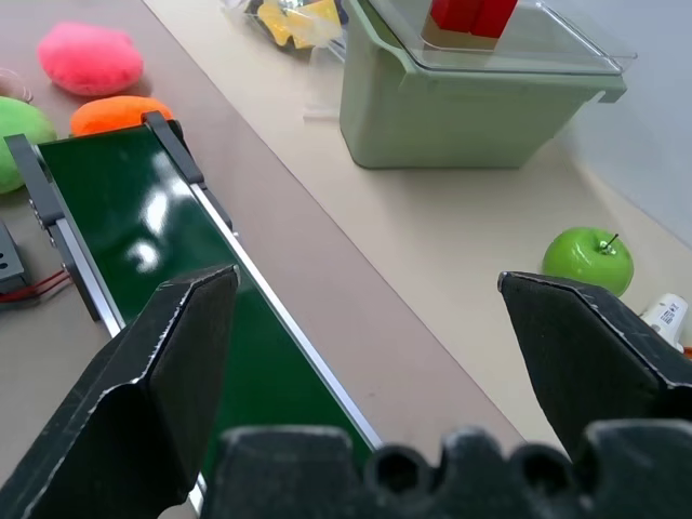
Q: Camera-wise, pixel (60, 152) or pixel (533, 304), which is closer?
A: Pixel (533, 304)
Q: What's the extra depth of pixel (456, 336) beyond pixel (90, 304)? Answer in m.
A: 0.069 metres
Q: how far past pixel (366, 49) is pixel (359, 151), depth-wise
Answer in m.
A: 0.075 metres
Q: From where this photo was taken, how far away is pixel (607, 278)? Answer in m.
A: 0.368 metres
Q: For the log: distance between pixel (366, 49) and pixel (359, 151)? Answer in m.
A: 0.105 metres
Q: How far from pixel (533, 304) is pixel (90, 304)? Answer in m.
A: 0.299 metres
